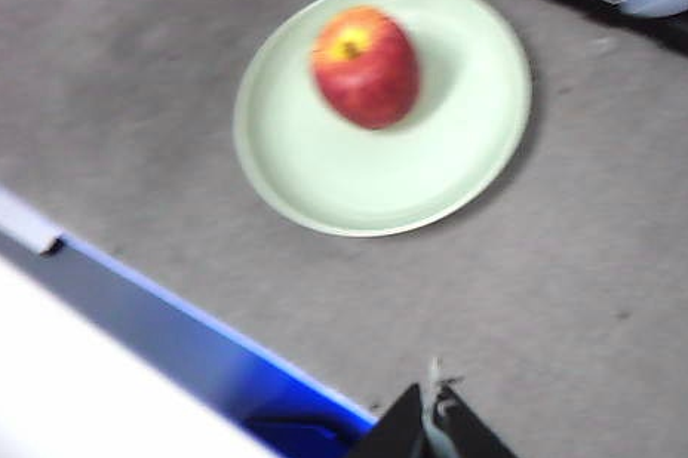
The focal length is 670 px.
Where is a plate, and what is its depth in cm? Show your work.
Pixel: (450, 141)
Edge pixels: (247, 175), (517, 40)
Size in pixels = √((517 - 247)² + (175 - 40)²) = 302 px
Actual size ≈ 20.7 cm
Distance from the camera = focal length · actual size / size in pixels = 670 · 20.7 / 302 = 45.9 cm
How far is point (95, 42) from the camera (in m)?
0.534
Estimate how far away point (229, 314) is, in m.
0.447
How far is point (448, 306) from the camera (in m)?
0.430
